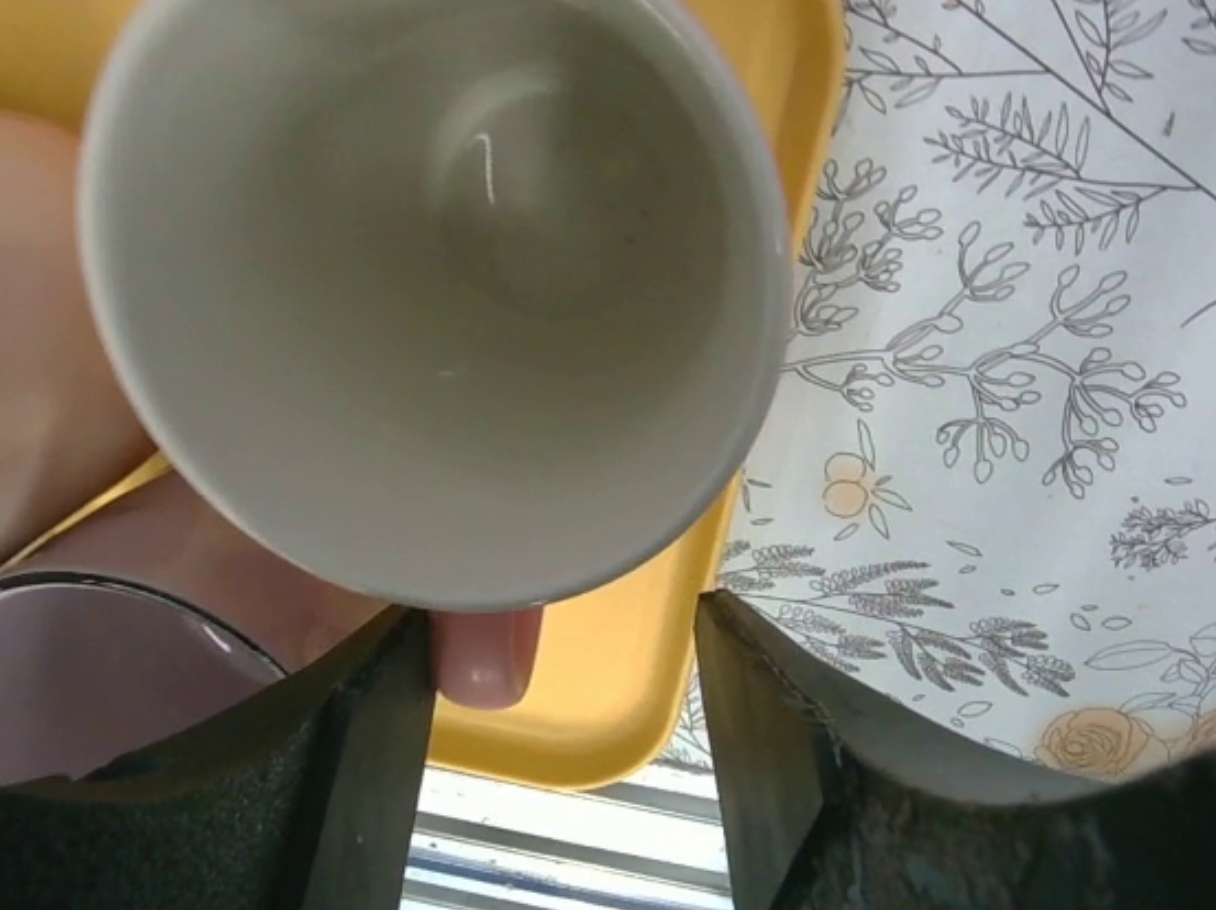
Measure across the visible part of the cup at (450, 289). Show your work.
True span ~ 8.0 cm
Edge pixels: (93, 289), (788, 289)
Apparent span = 788 - 93 = 695 px
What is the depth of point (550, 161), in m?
0.17
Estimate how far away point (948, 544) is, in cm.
21.5
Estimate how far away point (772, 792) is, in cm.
9.3
